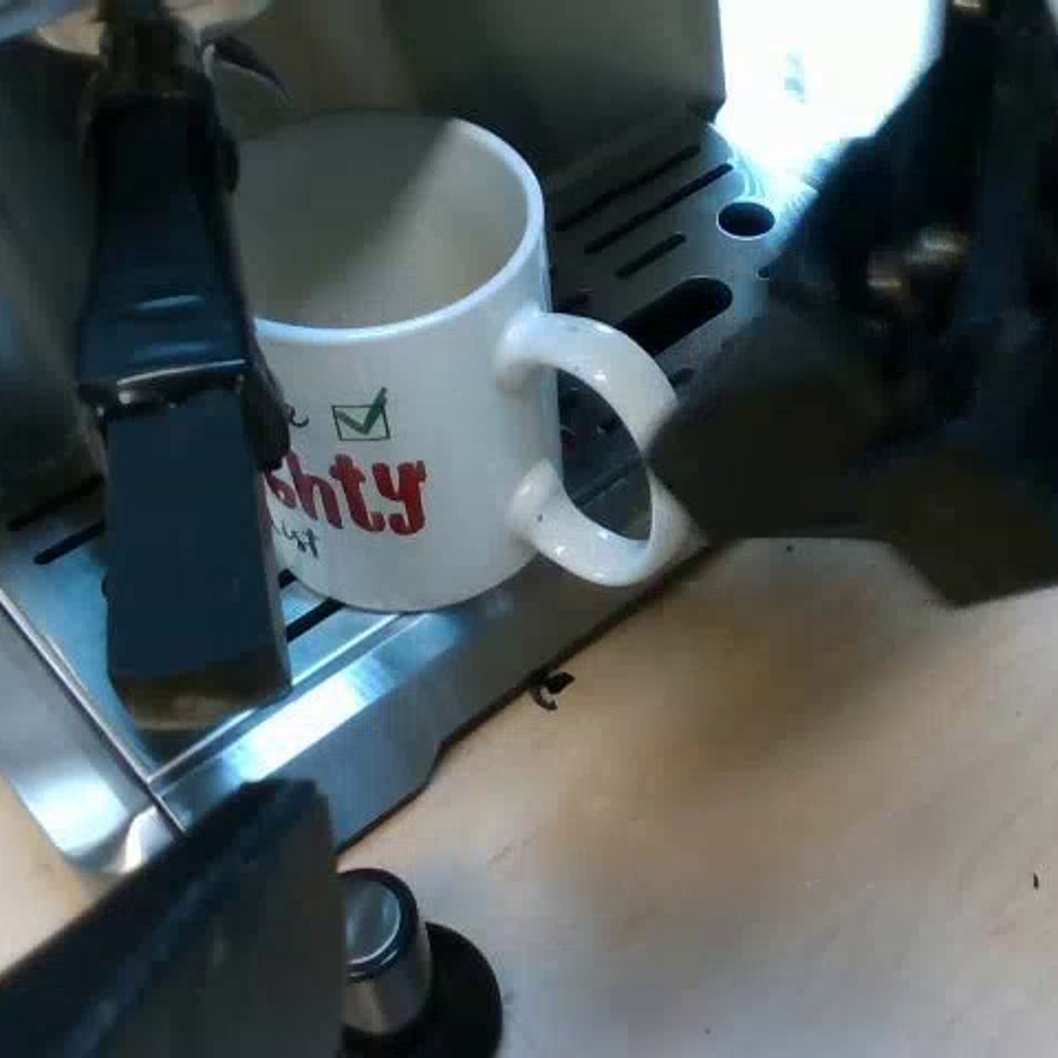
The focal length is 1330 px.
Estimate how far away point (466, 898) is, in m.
0.355
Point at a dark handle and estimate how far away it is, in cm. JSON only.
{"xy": [168, 441], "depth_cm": 18.8}
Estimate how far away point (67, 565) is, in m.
0.349
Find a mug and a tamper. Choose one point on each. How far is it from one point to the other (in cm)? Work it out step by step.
Mug: pixel (400, 364), depth ≈ 27.5 cm
Tamper: pixel (389, 970), depth ≈ 27.6 cm
Gap across the image ≈ 12.5 cm
Depth gap = 27.6 - 27.5 = 0.1 cm
Straight-line distance = √(gap across the image² + depth gap²) = √(12.5² + 0.1²) = 12.5 cm
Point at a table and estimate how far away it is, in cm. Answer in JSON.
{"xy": [840, 750], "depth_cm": 38.5}
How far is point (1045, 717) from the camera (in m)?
0.394
